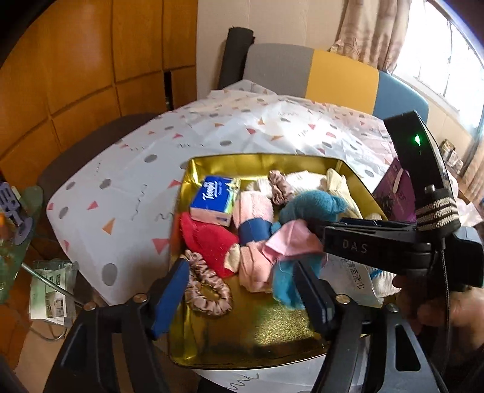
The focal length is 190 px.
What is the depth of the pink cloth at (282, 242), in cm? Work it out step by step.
Actual span ≈ 5.4 cm
Endpoints: (262, 247), (315, 234)
Apparent span = sqrt((315 - 262)^2 + (247 - 234)^2) = 55 px
Depth = focal length * actual span / apparent span = 190 * 5.4 / 55 = 18.7 cm
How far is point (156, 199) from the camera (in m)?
0.287
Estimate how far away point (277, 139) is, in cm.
42.1
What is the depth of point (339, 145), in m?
0.473
